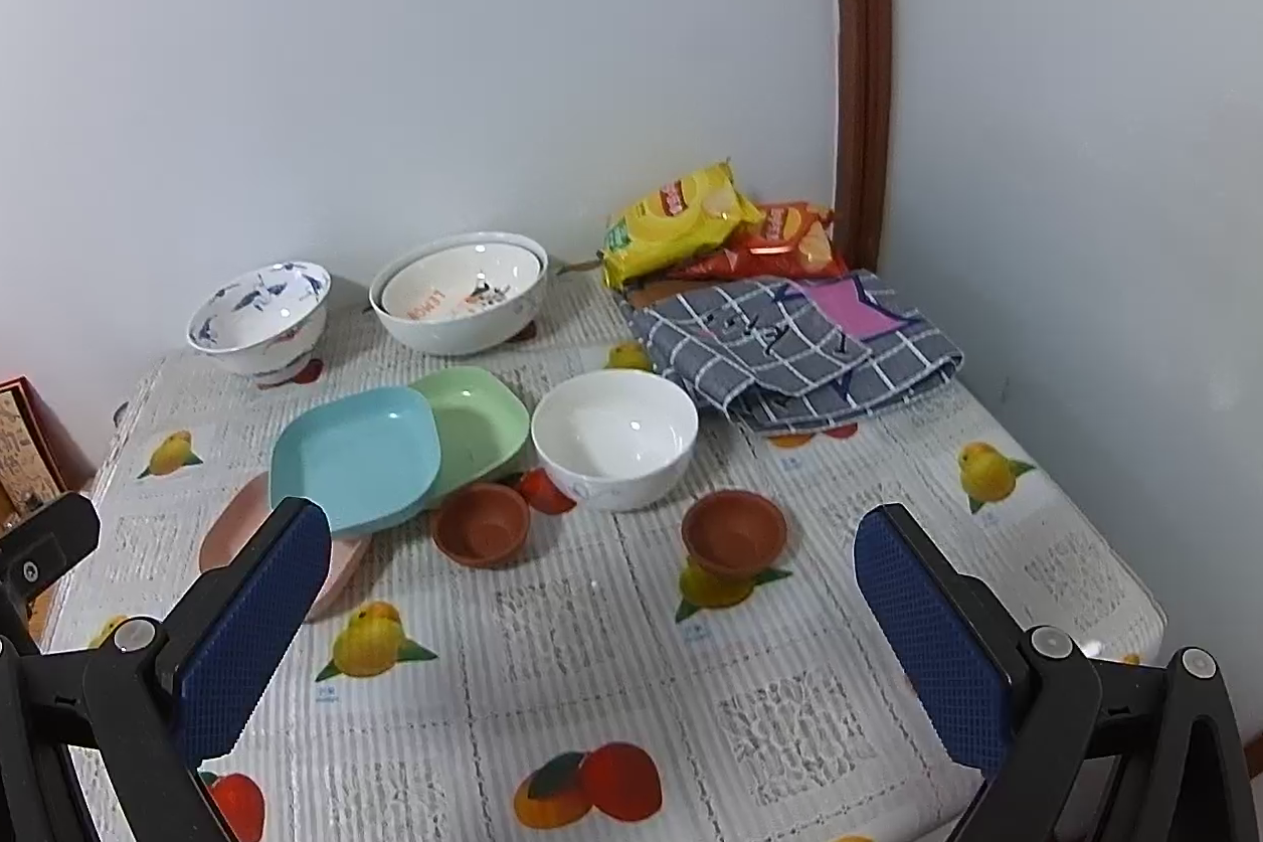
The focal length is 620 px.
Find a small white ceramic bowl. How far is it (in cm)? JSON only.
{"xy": [611, 435], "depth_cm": 50.4}
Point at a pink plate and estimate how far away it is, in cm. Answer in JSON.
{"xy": [242, 516], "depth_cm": 44.8}
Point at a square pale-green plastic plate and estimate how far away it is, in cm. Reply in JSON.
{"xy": [483, 426], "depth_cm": 54.3}
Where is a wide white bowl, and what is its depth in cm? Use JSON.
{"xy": [489, 326], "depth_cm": 59.5}
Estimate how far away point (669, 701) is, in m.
0.323
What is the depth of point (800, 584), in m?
0.380
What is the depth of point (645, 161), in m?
0.747
